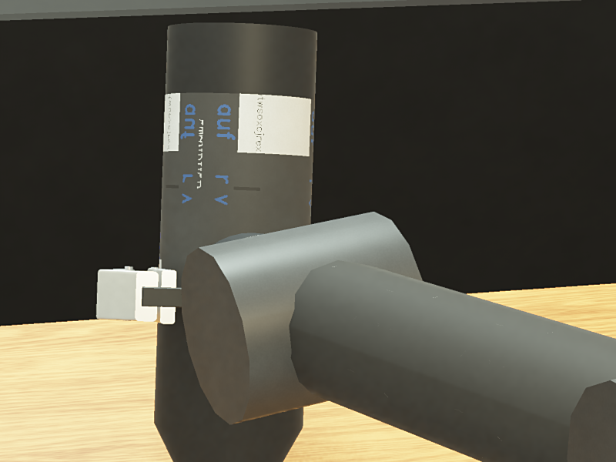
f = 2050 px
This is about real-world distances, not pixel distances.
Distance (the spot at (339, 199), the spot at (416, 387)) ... 115.7 centimeters.
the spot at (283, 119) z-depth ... 116.9 centimeters.
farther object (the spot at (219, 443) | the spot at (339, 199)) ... The spot at (339, 199).
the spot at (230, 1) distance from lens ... 183.5 centimeters.
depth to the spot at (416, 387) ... 84.4 centimeters.
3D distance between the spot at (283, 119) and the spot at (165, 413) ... 18.2 centimeters.
